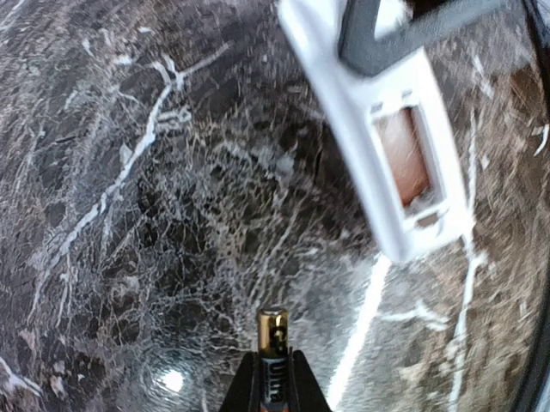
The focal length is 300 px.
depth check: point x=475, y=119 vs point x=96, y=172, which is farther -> point x=475, y=119
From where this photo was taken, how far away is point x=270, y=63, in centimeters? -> 18.1cm
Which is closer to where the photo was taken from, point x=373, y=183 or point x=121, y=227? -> point x=373, y=183
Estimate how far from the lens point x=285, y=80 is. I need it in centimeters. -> 17.9cm
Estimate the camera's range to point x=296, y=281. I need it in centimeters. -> 15.6cm
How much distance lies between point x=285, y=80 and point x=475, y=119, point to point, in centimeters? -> 15.7cm
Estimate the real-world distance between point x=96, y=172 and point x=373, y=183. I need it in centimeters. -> 15.3cm
